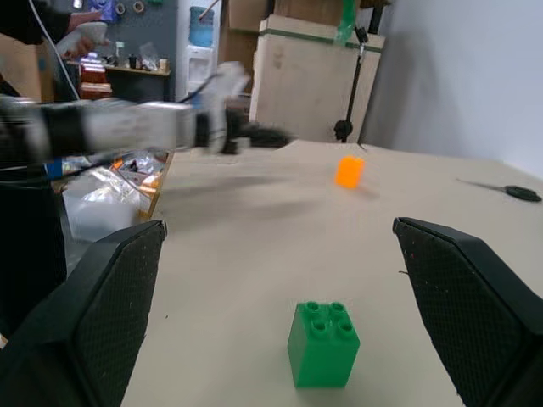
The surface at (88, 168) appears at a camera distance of 388 millimeters.
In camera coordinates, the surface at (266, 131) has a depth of 444 millimeters.
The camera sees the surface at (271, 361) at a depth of 211 millimeters.
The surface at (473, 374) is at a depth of 68 millimeters.
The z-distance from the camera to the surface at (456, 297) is 73 millimeters.
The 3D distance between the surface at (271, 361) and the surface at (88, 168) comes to 309 millimeters.
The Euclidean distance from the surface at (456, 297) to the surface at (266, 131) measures 390 millimeters.
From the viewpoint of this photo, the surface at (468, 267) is 69 millimeters away.
